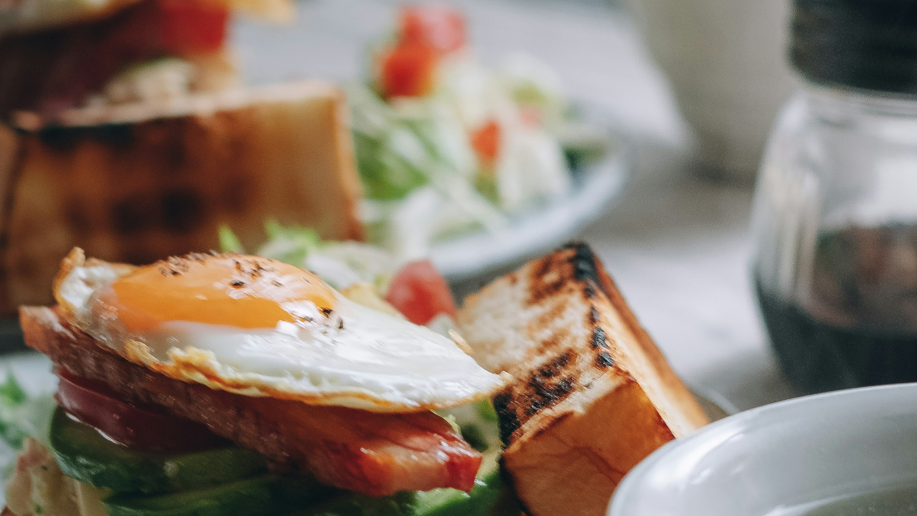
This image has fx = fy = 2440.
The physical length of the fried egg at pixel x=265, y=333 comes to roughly 0.094 meters.
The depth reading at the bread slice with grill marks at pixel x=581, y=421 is 0.501 meters.
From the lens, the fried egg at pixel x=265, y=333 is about 0.499 meters away.
